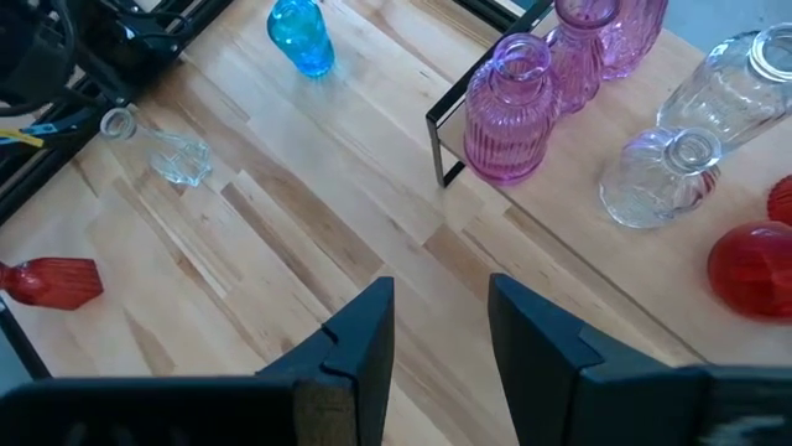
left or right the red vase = right
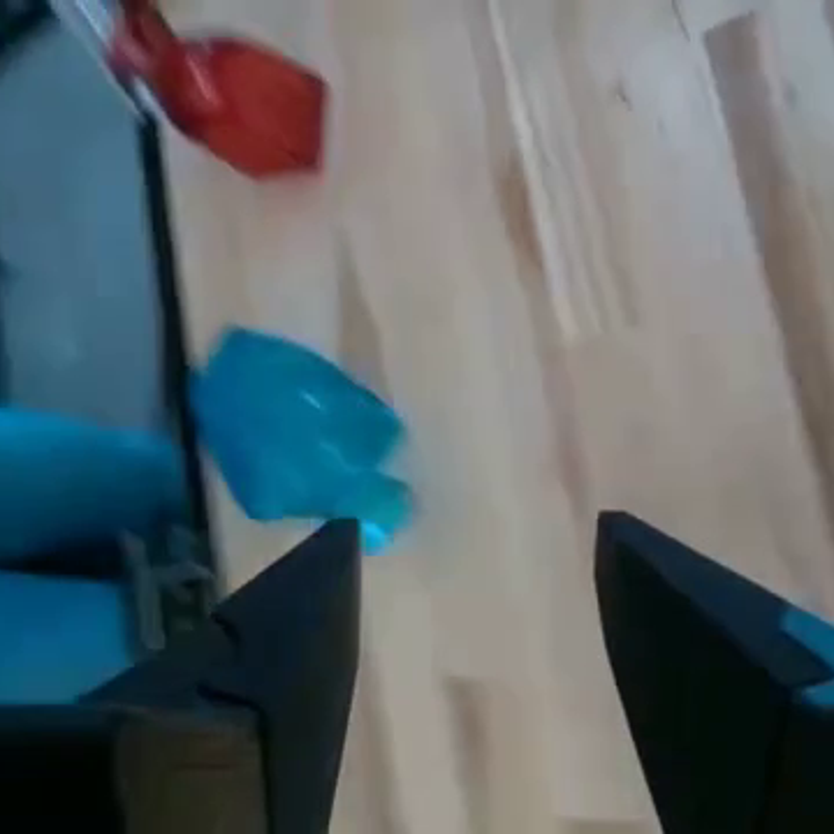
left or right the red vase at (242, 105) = left
